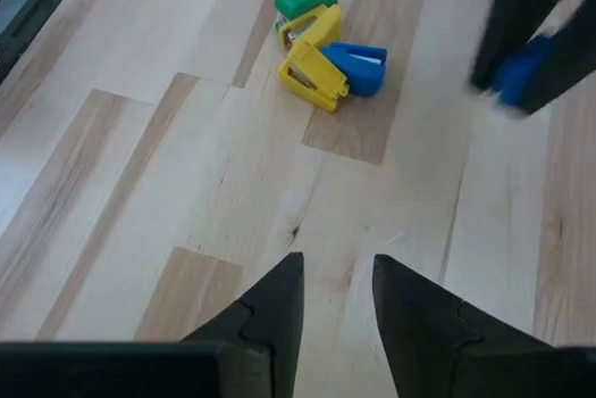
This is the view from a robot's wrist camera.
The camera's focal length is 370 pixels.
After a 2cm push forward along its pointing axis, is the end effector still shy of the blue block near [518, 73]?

yes

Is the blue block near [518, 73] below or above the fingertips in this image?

The blue block near [518, 73] appears above the fingertips in the image.

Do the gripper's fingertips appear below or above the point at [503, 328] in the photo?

In the photo, the gripper's fingertips are above the point at [503, 328].

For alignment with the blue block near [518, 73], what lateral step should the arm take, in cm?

Compared with the fingertips, the blue block near [518, 73] sits off to the side by 6.7cm to the right.

